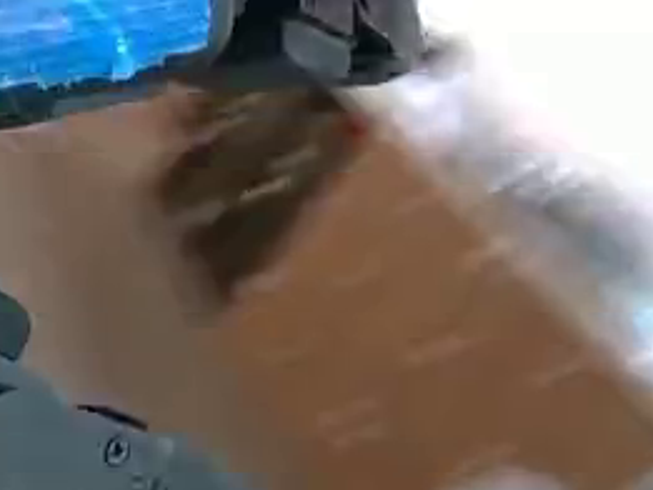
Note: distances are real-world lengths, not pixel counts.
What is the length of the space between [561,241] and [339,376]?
56.7 centimetres

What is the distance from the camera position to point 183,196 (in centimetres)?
292.6

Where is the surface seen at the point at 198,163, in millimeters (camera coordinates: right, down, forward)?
(-390, -246, 2953)

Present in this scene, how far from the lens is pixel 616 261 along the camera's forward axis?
6.850ft

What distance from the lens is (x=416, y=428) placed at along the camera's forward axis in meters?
2.01

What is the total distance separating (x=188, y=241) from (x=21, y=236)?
2.370 ft

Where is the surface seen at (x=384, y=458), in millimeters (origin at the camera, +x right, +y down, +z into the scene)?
(113, 435, 2023)

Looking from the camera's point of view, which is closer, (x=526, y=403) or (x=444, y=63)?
(x=526, y=403)

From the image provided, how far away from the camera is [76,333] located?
1.96m

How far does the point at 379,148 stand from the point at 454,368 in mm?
688

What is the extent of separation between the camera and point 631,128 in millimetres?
2345

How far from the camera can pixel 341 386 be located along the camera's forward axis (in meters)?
2.19

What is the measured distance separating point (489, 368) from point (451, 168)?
0.62 metres

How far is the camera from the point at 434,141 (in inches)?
100.44

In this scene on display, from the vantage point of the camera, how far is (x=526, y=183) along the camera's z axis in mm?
2380

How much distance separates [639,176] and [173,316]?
3.751 ft

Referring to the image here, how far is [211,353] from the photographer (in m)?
2.44

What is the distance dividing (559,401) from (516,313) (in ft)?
0.73

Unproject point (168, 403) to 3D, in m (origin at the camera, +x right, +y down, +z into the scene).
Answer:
(-0.330, 0.330, 2.021)
